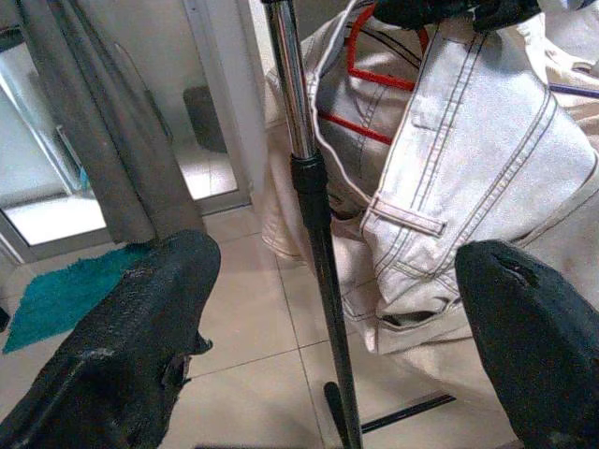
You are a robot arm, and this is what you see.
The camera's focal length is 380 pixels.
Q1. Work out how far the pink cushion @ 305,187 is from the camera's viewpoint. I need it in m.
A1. not in frame

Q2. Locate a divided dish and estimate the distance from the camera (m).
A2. divided dish not visible

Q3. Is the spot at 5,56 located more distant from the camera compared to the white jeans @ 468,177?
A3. yep

